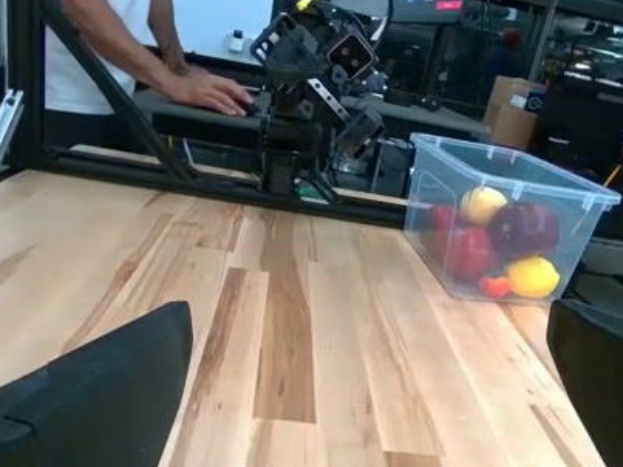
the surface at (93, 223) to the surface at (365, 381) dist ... 14.8 in.
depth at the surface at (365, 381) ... 15.6 in.
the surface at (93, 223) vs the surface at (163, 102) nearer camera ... The surface at (93, 223).
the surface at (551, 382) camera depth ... 17.3 in.
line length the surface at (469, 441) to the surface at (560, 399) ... 4.7 in.
